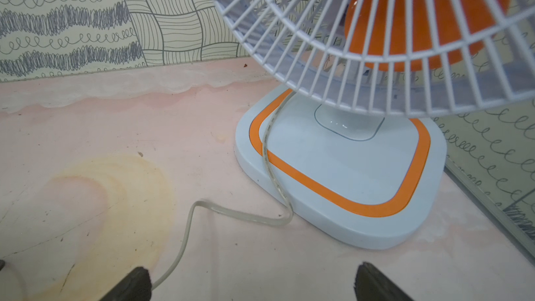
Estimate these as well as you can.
### Along the approach axis only, how far from the fingertips to the white desk fan located at (396, 39)? Round it. Answer in a sentence.
The remaining forward travel before the fingers are even with the white desk fan located at (396, 39) is 5 cm.

### Which way should I jog the tool to line it up with the white desk fan located at (396, 39), left or right? Answer in a sentence.
From the hand's current position, the white desk fan located at (396, 39) is to the right.

### The small orange fan located at (479, 20): still ahead of the fingertips after they advance 5 cm in the direction they face?
No.

### Determine the lateral and vertical displacement of the end effector required to align it with the small orange fan located at (479, 20) in the gripper's frame. Round it. Answer in a sentence.
To face the small orange fan located at (479, 20) head-on, the hand should translate 9 cm to the right and 9 cm up.

### My hand camera: how far up or down to the white desk fan located at (396, 39) from my aim? Round it. Answer in a sentence.
The vertical component of the white desk fan located at (396, 39)'s offset from the gripper axis, in the wrist image, is 9 cm up.

